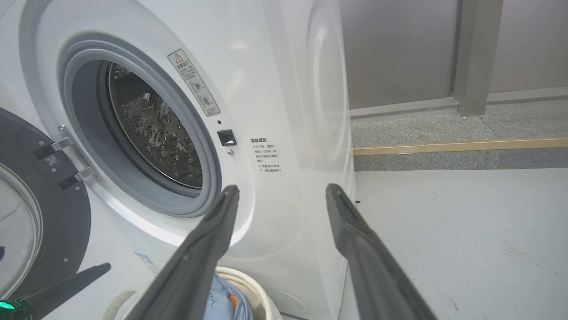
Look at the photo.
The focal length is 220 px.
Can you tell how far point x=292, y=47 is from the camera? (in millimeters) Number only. 240
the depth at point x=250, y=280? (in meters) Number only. 0.403
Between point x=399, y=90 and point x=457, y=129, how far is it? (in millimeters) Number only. 322
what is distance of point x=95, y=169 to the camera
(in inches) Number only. 18.7
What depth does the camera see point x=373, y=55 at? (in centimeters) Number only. 100.3
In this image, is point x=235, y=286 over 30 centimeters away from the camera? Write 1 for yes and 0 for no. 1
